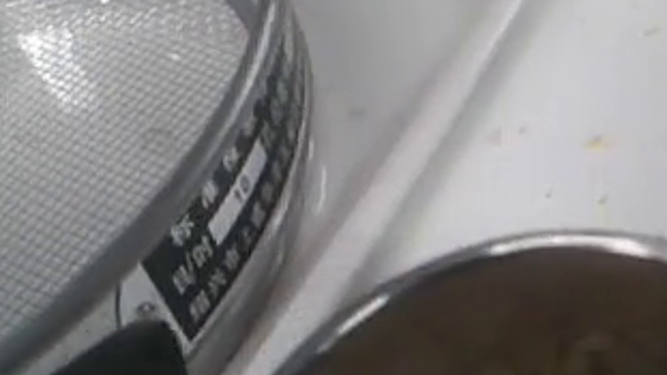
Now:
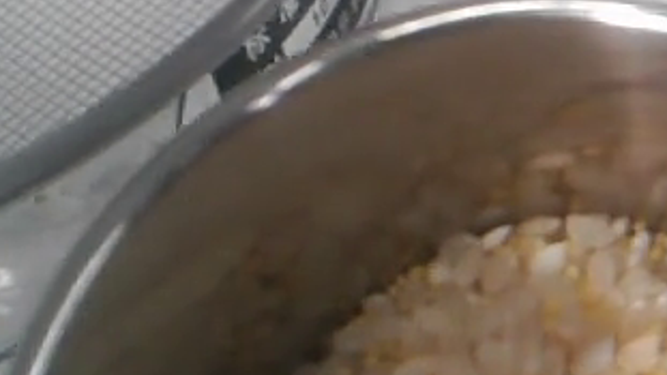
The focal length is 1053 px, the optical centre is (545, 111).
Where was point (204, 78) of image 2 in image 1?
[136, 269]
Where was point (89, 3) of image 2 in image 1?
[50, 198]
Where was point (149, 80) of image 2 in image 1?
[80, 283]
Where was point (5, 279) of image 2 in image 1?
out of view
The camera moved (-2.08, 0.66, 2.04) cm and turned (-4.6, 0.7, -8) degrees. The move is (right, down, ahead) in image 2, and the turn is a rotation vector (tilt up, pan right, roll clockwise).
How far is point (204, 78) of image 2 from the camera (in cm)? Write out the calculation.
Match in image 1: (136, 269)
Lens distortion: small
Without the rotation = (136, 269) rotated by (4.6, -0.7, 8) degrees = (112, 125)
Parallax in x = 112 - 204 = -92 px
Pixels from centre = 112 - 545 = -433 px
Depth = (focal length * move right - pixels from centre * move ahead) / parallax = (1053 * (-2.08) - (-433) * 2.04) / (-92) = (-2190.24 - (-883.32)) / (-92) = -1306.92 / (-92) = 14.2 cm
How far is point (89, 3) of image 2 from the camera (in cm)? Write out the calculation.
Match in image 1: (50, 198)
Lens distortion: small
Without the rotation = (50, 198) rotated by (4.6, -0.7, 8) degrees = (33, 43)
Parallax in x = 33 - 89 = -56 px
Pixels from centre = 33 - 545 = -512 px
Depth = (focal length * move right - pixels from centre * move ahead) / parallax = (1053 * (-2.08) - (-512) * 2.04) / (-56) = (-2190.24 - (-1044.48)) / (-56) = -1145.76 / (-56) = 20.5 cm
